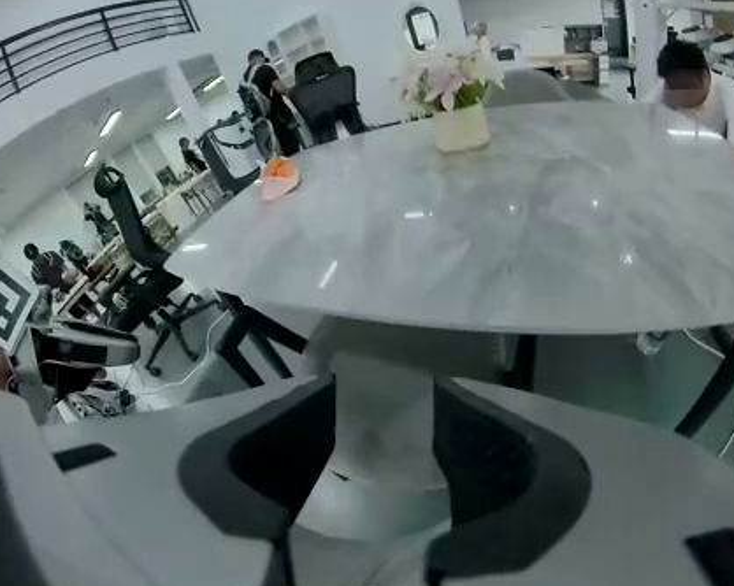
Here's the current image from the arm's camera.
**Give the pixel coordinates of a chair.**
378,402

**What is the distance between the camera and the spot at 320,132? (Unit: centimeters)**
179.1 centimetres

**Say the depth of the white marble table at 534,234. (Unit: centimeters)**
23.0 centimetres

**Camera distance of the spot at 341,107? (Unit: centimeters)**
168.8 centimetres

